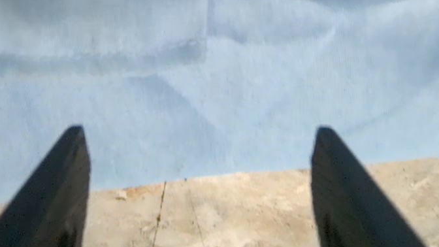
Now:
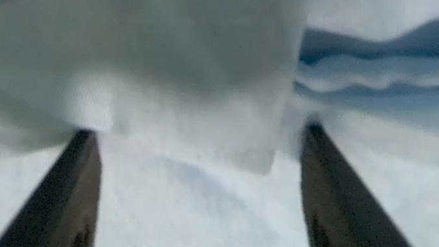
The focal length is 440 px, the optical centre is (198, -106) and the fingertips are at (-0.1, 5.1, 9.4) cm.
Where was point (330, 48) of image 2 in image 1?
out of view
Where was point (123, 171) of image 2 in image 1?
[95, 79]
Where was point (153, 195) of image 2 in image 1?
[118, 97]
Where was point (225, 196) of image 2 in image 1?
[172, 93]
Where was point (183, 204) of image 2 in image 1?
[141, 102]
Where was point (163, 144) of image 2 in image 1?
[124, 46]
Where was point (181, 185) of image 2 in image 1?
[139, 84]
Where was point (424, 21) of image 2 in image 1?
out of view
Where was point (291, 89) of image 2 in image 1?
out of view
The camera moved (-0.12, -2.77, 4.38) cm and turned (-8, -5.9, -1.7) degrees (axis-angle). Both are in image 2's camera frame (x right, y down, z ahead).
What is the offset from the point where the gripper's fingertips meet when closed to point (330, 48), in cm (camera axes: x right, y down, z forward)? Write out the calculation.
Match in image 1: out of view, so can't triangulate
Depth by eye ≈ 7.9 cm
Right of the camera ≈ 2.4 cm
Down from the camera ≈ 2.6 cm
From the fingertips = (right, down, depth) - fingertips = (2.4, 2.6, 7.9) - (-0.1, 5.1, 9.4) = (2.5, -2.5, -1.5) cm
Would the fingertips close on that exact spot? no
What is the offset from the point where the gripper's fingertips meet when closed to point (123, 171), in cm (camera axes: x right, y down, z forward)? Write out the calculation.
Match in image 1: (95, 79)
Lens distortion: small
With the camera's turn undone = (95, 79) rotated by (8, 5.9, 1.7) degrees = (141, 5)
Shift in y = 5 - 171 = -166 px
Pixels from centre = 5 - (-106) = 111 px
Depth = (focal length × move down - pixels from centre × move ahead) / shift = (440 × (-2.77) - 111 × 4.38) / (-166) = (-1218.8 - 486.18) / (-166) = -1704.98 / (-166) = 10.3 cm
Right of the camera ≈ -1.7 cm
Down from the camera ≈ 6.1 cm
From the fingertips = (right, down, depth) - fingertips = (-1.7, 6.1, 10.3) - (-0.1, 5.1, 9.4) = (-1.6, 1.0, 0.9) cm
Would the fingertips close on that exact spot? maybe
